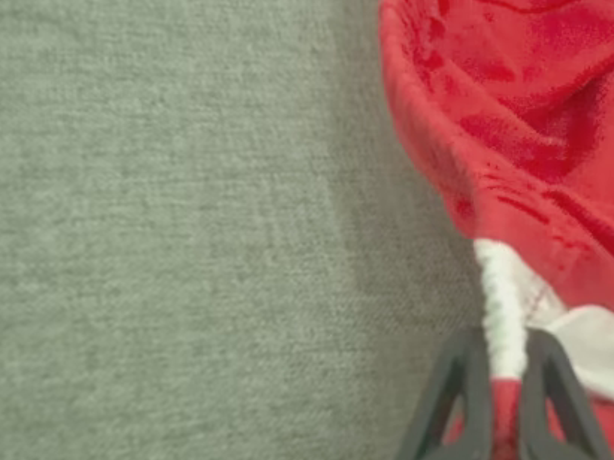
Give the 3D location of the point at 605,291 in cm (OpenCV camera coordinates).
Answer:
(4.9, 1.0, 11.3)

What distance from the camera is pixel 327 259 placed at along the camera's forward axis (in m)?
0.135

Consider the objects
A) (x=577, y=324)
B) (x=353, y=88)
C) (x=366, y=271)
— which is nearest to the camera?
(x=577, y=324)

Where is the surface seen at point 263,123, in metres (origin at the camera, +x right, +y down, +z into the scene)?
(-0.007, -0.020, 0.149)

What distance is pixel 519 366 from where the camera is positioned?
9.5cm

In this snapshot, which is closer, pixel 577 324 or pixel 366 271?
pixel 577 324

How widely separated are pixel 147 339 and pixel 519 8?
0.105 metres

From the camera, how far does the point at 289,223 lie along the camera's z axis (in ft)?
0.452

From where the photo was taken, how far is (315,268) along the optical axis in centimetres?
13.4

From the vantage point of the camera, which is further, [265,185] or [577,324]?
[265,185]

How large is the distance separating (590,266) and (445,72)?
0.182 feet

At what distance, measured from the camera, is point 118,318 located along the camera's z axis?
124 millimetres

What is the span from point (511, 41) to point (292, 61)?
47 millimetres

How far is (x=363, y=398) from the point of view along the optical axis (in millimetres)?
122

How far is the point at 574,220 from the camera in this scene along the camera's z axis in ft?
0.384

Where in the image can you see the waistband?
(499, 317)

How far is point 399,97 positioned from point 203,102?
3.8 centimetres

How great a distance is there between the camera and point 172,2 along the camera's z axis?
0.534 ft
